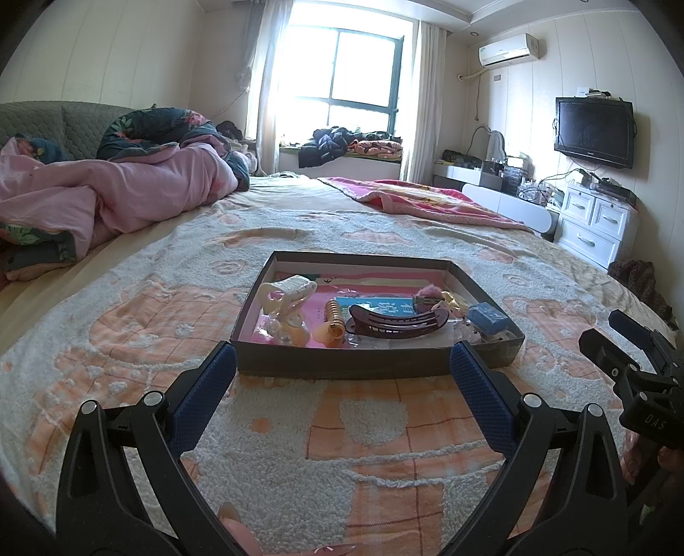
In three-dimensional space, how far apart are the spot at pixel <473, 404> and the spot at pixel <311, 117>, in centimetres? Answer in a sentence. I'd say 348.3 centimetres.
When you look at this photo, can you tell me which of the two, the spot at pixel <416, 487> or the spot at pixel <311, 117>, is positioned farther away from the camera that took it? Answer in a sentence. It would be the spot at pixel <311, 117>.
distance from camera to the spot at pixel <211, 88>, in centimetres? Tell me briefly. 211.0 centimetres.
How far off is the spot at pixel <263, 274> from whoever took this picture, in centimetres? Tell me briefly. 34.6 centimetres from the camera.
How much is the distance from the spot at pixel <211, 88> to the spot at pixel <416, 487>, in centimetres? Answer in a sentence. My estimate is 328.4 centimetres.
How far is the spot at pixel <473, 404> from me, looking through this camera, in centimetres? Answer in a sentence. The spot at pixel <473, 404> sits about 8.3 centimetres away.
